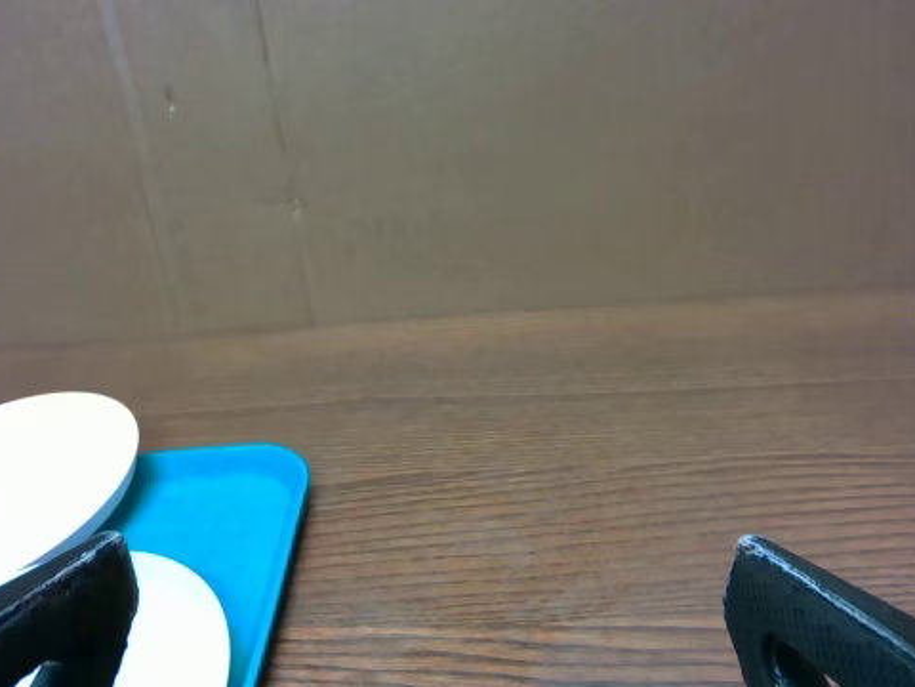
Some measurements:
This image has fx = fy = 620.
The hand is nearer to either the blue tray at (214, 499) or the white plate at (6, 485), and that one is the blue tray.
